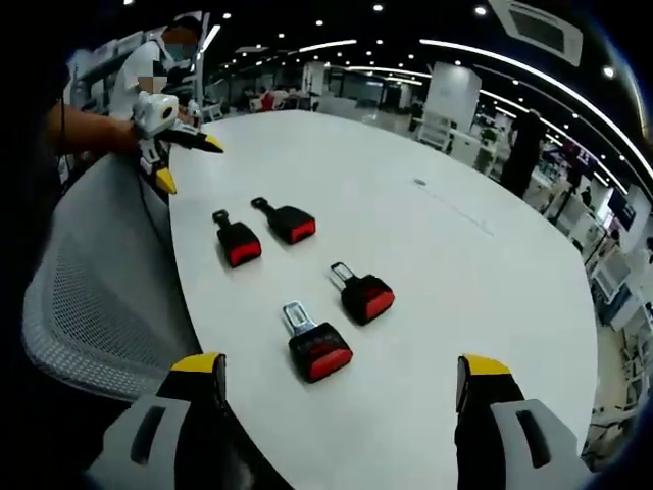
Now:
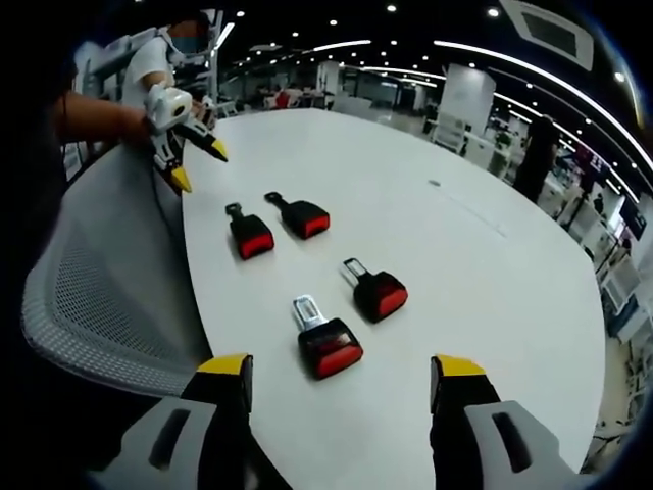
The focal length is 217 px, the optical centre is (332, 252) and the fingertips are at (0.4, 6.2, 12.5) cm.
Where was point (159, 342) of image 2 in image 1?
[155, 352]
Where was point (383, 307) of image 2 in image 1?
[370, 310]
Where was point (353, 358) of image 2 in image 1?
[343, 361]
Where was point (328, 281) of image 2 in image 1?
[315, 285]
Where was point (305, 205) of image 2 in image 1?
[291, 211]
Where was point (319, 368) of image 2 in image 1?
[311, 371]
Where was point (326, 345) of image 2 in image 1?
[317, 349]
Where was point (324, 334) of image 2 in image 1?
[314, 338]
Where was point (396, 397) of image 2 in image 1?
[389, 397]
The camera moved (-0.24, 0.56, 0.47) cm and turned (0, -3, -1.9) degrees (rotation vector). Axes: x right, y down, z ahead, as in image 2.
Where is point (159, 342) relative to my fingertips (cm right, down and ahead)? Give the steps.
In image 1: (155, 352)
Lens distortion: too large to triangulate
Estimated depth: about 14.3 cm
Right of the camera: about -16.4 cm
Down from the camera: about 8.5 cm
From the fingertips = (right, down, depth) - fingertips = (-16.4, 8.5, 14.3) - (0.4, 6.2, 12.5) = (-16.8, 2.3, 1.8) cm
Between the fingers? no
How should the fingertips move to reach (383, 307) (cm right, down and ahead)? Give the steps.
In image 1: (370, 310)
Lens distortion: small
With the camera's turn undone = (370, 310) rotated by (0, 3, 1.9) degrees = (380, 312)
Disparity in y = 312 - 307 = 5 px, too small to triangulate
Estimated depth: about 22.5 cm
Right of the camera: about 5.4 cm
Down from the camera: about 6.0 cm
From the fingertips = (right, down, depth) - fingertips = (5.4, 6.0, 22.5) - (0.4, 6.2, 12.5) = (5.0, -0.2, 10.0) cm
Between the fingers? no
